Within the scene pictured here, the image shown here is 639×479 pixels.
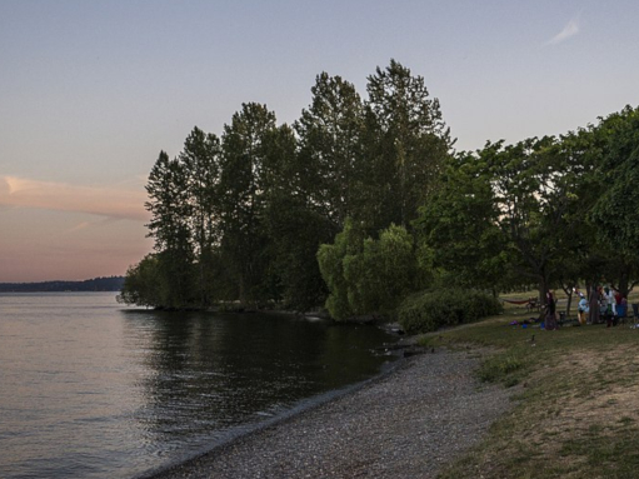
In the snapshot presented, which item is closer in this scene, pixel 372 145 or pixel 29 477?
pixel 29 477

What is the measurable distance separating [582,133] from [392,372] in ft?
69.2

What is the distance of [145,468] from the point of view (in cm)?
1832

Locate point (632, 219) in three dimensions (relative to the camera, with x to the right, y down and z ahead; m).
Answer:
(15.38, -0.98, 29.51)

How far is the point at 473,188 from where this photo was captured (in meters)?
42.1

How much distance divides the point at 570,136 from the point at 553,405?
2895 cm

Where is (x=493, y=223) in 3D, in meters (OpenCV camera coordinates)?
(12.24, -1.14, 42.47)

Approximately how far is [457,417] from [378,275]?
48766 millimetres

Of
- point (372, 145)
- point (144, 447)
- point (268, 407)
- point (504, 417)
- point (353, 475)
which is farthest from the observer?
point (372, 145)

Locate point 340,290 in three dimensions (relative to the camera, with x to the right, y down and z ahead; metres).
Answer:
(2.59, 6.19, 73.28)

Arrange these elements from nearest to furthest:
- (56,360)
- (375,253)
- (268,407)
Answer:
(268,407) < (56,360) < (375,253)

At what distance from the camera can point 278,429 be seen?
21376 millimetres

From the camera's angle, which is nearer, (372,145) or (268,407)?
(268,407)

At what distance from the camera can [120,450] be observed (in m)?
20.6

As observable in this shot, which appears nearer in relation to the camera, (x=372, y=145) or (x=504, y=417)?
(x=504, y=417)

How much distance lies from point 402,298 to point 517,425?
52337 millimetres

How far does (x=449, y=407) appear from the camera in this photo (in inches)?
795

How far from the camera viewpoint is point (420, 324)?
53652 millimetres

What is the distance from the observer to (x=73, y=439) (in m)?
22.2

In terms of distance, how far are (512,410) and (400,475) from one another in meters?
5.53

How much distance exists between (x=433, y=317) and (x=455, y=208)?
1450 cm

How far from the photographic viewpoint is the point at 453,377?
27.4 meters

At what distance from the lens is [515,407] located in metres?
17.6
